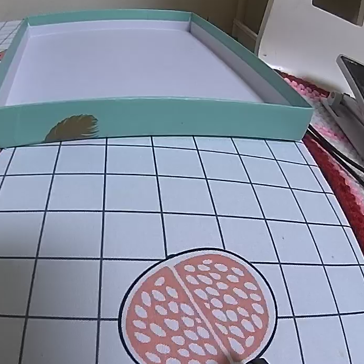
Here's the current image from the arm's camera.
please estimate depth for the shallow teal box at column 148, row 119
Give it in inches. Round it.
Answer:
8 inches from the camera.
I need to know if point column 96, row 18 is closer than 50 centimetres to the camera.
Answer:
Yes.
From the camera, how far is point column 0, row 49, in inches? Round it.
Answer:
Somewhere near 14 inches.
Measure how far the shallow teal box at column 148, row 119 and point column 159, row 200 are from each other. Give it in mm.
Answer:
I get 61 millimetres.
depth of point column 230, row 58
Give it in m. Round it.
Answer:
That's 0.35 metres.
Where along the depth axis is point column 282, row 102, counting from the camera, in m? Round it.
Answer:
Point column 282, row 102 sits about 0.27 metres away.
